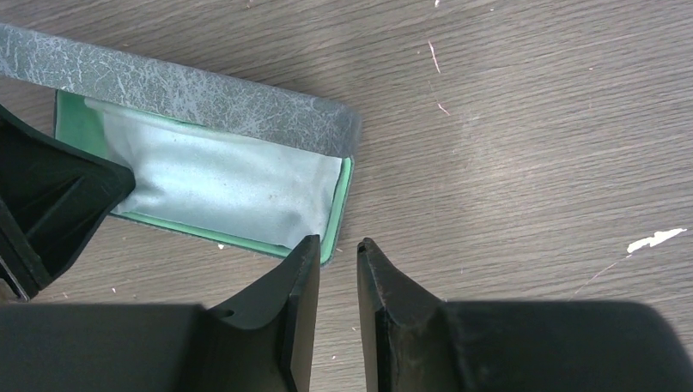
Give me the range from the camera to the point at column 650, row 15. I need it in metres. 0.174 metres
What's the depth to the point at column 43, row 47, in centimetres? 11.8 centimetres
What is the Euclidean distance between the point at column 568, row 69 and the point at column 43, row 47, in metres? 0.216 metres
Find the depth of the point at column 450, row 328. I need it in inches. 1.4 inches
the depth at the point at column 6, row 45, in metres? 0.120 metres
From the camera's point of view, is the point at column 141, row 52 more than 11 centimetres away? Yes
